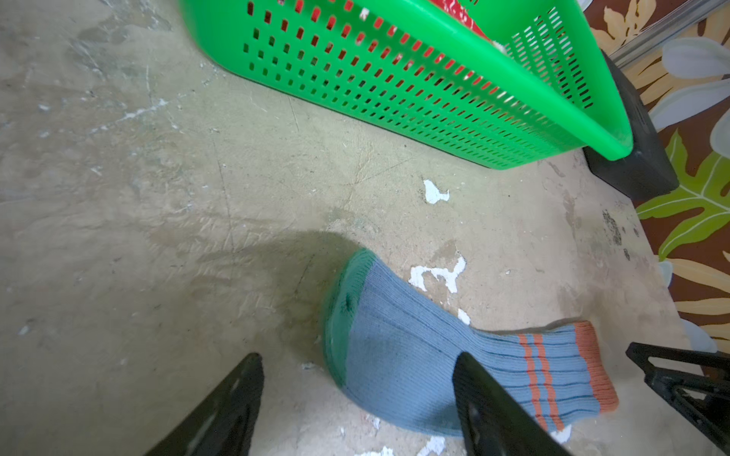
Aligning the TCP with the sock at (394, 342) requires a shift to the right.
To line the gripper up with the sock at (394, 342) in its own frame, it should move 1.9 cm right and 4.0 cm down.
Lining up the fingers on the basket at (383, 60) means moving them 1.1 cm right and 9.9 cm up.
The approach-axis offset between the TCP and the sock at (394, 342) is 4.4 cm.
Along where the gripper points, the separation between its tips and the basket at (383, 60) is 9.3 cm.
